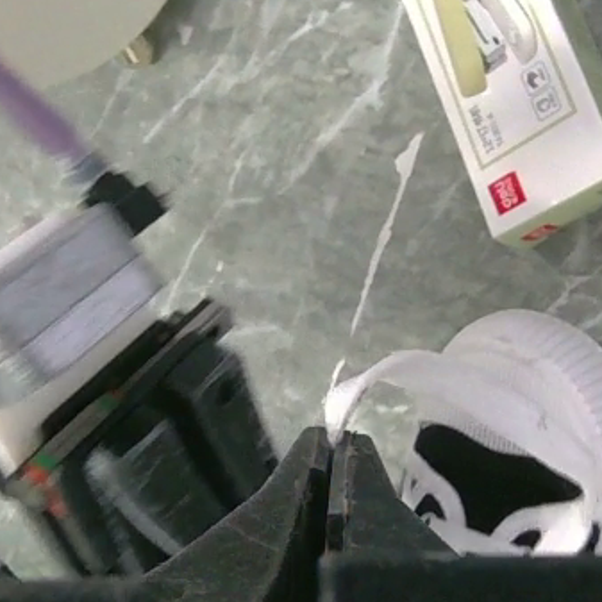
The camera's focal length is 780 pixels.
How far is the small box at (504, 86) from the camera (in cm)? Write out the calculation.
Physical size ~ 5.9 cm
Opposite edges: (446, 110), (598, 48)
Size in the image = sqrt((598 - 446)**2 + (110 - 48)**2) = 164 px
Depth = focal length * physical size / size in the image = 780 * 5.9 / 164 = 28.1 cm
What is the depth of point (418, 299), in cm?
35.5
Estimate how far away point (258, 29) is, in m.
0.406
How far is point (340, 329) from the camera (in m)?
0.384
